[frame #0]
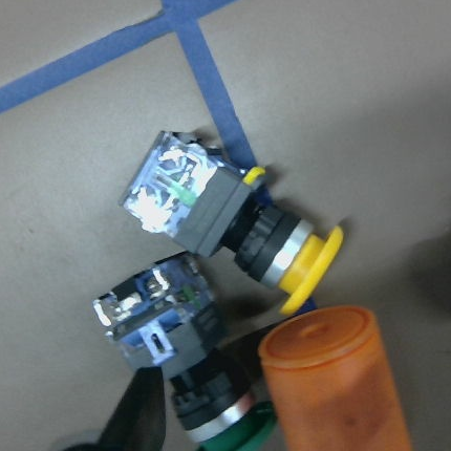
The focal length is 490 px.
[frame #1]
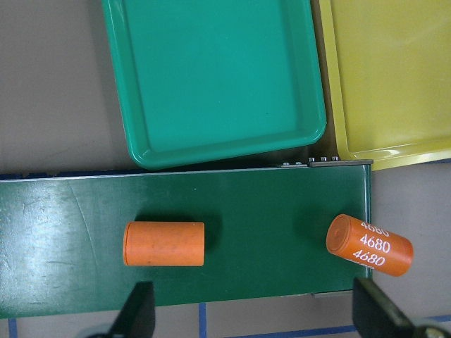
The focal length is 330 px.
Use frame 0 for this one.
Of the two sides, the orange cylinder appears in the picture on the right.
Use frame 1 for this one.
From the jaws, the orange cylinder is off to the right as seen in the photo.
